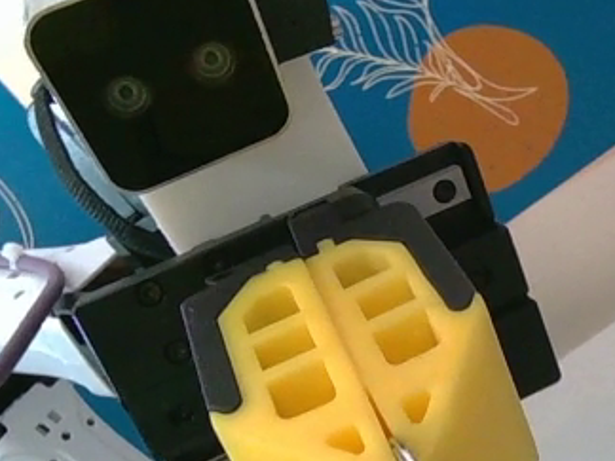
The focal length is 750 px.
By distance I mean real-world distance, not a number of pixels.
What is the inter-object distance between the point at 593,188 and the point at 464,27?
210mm

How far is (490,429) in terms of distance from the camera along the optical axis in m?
0.118

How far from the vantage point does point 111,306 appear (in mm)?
171

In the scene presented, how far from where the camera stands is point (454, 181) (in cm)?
19.1

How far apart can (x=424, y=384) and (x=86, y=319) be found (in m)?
0.086

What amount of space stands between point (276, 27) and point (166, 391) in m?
0.086

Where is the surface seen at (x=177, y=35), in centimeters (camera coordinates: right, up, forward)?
(-2.5, 3.8, 15.3)

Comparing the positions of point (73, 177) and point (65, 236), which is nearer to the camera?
point (73, 177)

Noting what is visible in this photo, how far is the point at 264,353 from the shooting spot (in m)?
0.139

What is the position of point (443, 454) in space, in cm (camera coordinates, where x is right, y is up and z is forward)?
(2.0, -3.4, 10.8)

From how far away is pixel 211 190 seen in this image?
0.181 m

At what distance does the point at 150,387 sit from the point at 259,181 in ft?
0.179

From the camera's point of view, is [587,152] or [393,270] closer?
[393,270]

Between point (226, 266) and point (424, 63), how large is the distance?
0.576 m

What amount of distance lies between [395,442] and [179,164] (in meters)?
0.086

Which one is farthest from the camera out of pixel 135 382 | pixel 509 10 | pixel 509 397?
pixel 509 10

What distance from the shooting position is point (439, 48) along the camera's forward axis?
2.317ft

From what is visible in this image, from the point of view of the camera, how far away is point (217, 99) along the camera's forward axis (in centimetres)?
16.3

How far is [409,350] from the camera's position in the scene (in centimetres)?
13.0

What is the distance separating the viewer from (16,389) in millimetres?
484

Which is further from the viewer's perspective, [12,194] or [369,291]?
[12,194]

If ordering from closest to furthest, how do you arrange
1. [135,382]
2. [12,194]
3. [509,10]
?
1. [135,382]
2. [509,10]
3. [12,194]

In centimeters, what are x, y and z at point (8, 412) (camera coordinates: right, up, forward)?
(-18.1, -11.2, 47.6)
